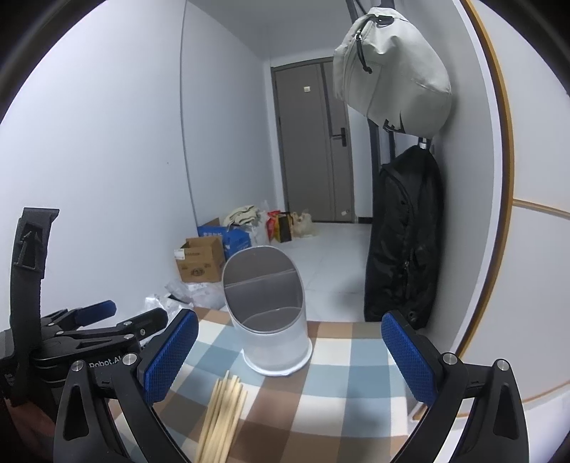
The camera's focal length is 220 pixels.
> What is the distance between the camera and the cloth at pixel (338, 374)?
28.4cm
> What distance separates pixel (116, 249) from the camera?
82.3cm
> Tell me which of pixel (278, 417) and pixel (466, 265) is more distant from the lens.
Pixel (466, 265)
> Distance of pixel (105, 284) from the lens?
75.1cm
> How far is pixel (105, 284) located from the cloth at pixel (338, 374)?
106.7cm
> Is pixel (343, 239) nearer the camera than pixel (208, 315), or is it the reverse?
Pixel (208, 315)
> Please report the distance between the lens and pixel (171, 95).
98.7cm
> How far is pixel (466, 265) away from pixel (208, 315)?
51.3cm
